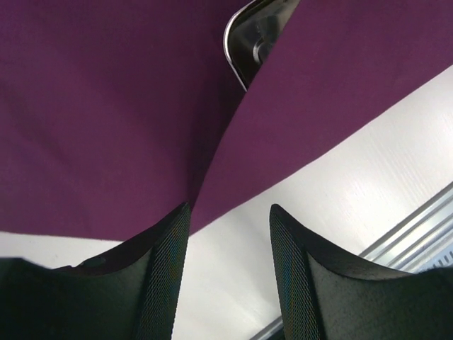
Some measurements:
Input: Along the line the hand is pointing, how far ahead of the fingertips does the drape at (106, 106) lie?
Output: 14.8 cm
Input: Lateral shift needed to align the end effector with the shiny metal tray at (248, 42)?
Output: right: 1.6 cm
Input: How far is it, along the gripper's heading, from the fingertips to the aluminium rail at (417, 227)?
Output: 12.6 cm
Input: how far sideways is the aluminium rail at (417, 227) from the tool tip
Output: right: 28.2 cm
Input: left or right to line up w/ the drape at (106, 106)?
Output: left
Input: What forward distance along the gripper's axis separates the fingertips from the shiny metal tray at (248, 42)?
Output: 18.2 cm
